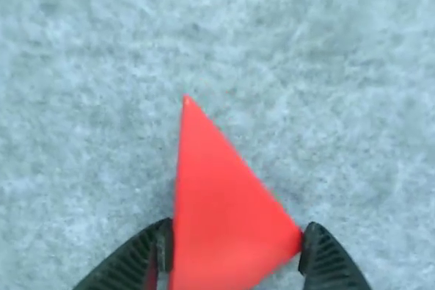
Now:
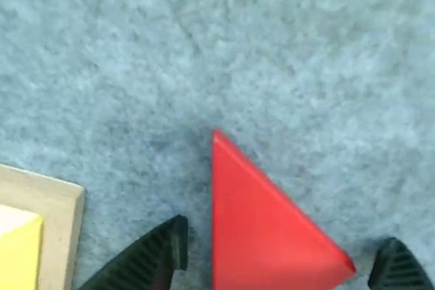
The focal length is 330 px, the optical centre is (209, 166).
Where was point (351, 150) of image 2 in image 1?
[242, 4]
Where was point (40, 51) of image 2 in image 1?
out of view
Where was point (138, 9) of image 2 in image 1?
out of view
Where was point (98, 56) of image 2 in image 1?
out of view
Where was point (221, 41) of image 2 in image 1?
out of view
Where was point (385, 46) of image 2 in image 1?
out of view
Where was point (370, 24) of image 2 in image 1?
out of view
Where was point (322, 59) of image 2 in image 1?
out of view
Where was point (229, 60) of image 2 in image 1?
out of view
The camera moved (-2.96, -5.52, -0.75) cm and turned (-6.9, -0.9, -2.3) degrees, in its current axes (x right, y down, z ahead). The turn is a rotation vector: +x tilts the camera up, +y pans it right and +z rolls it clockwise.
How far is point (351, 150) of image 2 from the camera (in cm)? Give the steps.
In image 1: (242, 4)
Lens distortion: small
With the camera's turn undone = (242, 4) rotated by (6.9, 0.9, 2.3) degrees = (258, -47)
Parallax in y = -47 - 150 = -197 px
Pixels from centre = -47 - 166 = -213 px
Depth = (focal length · move down - pixels from centre · move ahead) / parallax = (330 · (-5.52) - (-213) · (-0.75)) / (-197) = (-1821.6 - 159.75) / (-197) = -1981.35 / (-197) = 10.1 cm
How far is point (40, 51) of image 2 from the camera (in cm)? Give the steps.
In image 1: out of view, so can't triangulate
Depth by eye ≈ 9.3 cm
